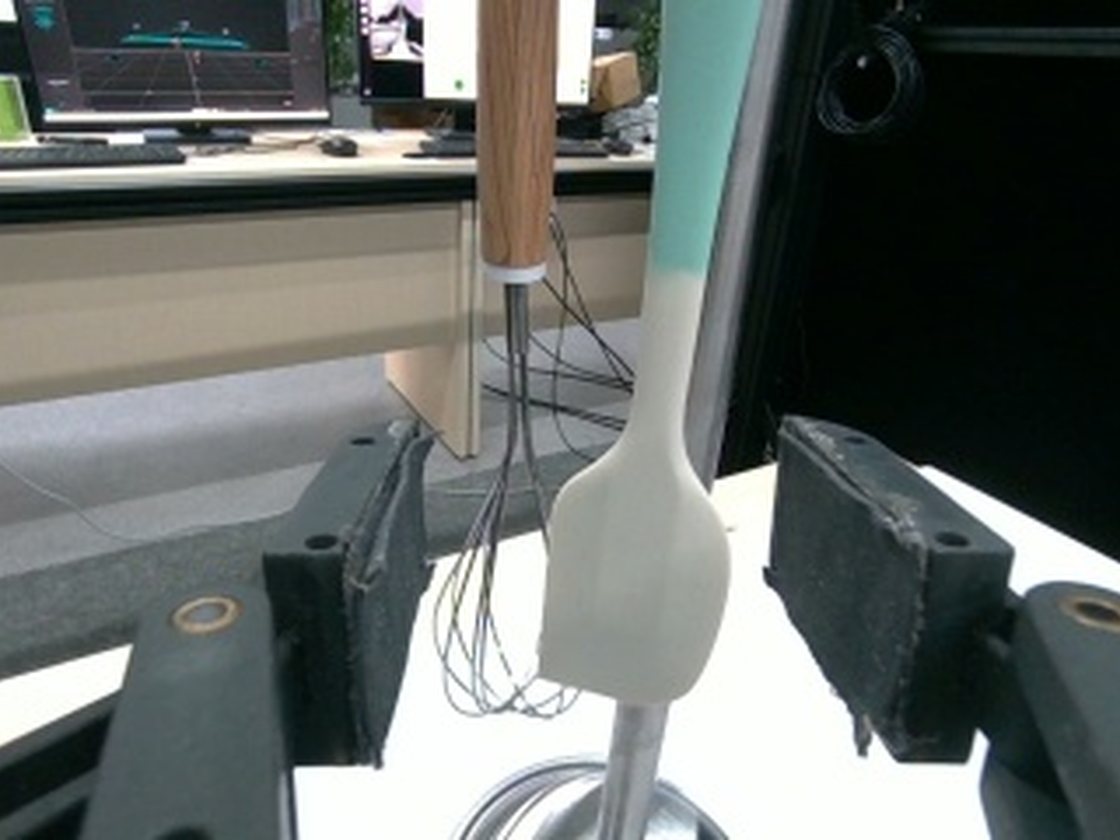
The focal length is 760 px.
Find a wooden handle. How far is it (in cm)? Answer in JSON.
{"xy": [530, 78], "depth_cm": 16.0}
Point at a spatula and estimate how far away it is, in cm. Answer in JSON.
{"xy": [638, 551], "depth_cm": 16.9}
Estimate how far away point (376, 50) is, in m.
1.843
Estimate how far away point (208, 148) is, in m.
1.720
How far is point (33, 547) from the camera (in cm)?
165.1
